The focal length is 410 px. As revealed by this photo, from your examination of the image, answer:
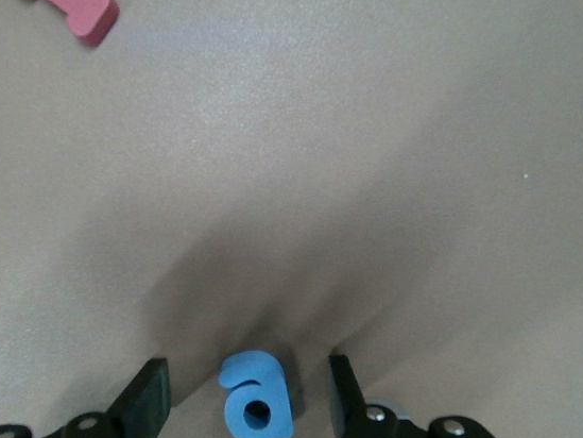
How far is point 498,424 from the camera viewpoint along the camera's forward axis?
16.1 centimetres

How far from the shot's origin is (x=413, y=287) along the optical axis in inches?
5.96

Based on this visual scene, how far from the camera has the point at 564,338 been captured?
0.159 meters

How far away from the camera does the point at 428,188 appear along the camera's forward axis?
147 mm

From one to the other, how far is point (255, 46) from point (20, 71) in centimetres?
7.8

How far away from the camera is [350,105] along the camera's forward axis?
0.464 ft

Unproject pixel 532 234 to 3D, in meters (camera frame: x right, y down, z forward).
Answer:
(0.088, 0.006, 0.153)

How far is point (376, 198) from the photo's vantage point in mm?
146

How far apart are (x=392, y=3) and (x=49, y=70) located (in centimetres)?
11.6

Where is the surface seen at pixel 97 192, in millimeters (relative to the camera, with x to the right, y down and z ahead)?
(-66, -9, 137)

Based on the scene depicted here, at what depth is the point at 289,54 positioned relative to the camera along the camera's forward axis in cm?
13.8

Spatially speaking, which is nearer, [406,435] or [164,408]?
[406,435]

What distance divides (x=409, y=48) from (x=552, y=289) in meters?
0.103

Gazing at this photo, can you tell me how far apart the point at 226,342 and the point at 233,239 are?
1.50 inches

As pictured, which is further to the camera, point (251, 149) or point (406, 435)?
point (251, 149)

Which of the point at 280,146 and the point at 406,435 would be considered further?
the point at 280,146

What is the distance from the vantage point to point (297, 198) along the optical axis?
0.472ft

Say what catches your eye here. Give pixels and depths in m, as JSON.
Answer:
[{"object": "blue letter", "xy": [254, 400], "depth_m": 0.152}]
